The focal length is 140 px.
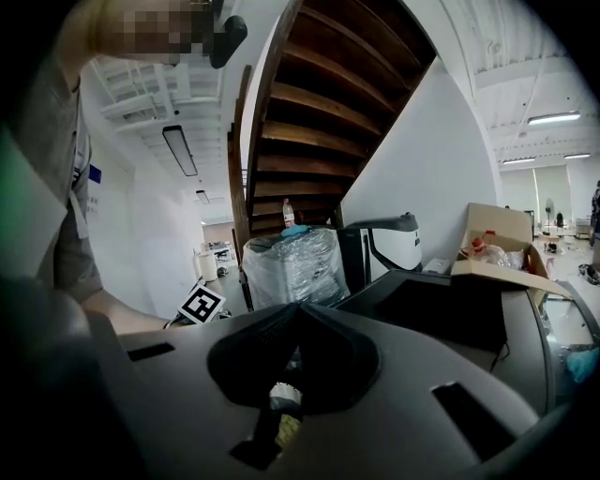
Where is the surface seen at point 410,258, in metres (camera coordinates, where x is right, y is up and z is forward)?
(0.822, -0.160, 0.903)

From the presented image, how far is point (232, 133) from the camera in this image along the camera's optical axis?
1.298 meters

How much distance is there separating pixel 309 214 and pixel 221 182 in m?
2.687

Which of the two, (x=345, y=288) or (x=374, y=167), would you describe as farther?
(x=374, y=167)

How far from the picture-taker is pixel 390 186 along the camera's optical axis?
127.0cm

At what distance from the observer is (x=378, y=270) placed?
1.021m

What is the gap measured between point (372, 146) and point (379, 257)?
1.157m

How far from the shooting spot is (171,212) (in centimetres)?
214.2

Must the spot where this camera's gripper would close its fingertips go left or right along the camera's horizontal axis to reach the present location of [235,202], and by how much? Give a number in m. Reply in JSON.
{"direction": "left", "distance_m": 0.674}

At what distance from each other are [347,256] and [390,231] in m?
0.454

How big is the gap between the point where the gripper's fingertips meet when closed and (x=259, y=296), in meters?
0.809

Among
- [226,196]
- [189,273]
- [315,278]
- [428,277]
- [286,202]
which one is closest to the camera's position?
[428,277]

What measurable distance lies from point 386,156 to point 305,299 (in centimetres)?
152.6

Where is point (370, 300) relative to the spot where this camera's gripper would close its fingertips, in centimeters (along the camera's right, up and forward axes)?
(24.2, -16.0, 31.7)

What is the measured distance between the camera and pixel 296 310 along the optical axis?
0.338 feet

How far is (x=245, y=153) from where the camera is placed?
4.542 ft

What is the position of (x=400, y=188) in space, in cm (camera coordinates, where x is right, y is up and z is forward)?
(98.4, 47.4, 118.4)

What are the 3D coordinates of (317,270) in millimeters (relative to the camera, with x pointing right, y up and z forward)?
(87, -175, 724)

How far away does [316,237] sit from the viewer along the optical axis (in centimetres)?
74.6

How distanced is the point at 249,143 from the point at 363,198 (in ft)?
4.392

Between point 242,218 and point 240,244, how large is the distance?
0.267m

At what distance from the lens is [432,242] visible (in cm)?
101.0

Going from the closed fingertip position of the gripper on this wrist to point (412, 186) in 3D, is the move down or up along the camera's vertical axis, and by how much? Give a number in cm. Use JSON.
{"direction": "up", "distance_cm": 53.1}

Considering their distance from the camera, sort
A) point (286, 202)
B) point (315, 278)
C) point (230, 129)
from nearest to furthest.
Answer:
point (315, 278) → point (286, 202) → point (230, 129)

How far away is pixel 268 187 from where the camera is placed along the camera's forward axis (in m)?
1.322

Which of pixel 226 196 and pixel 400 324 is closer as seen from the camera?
pixel 400 324
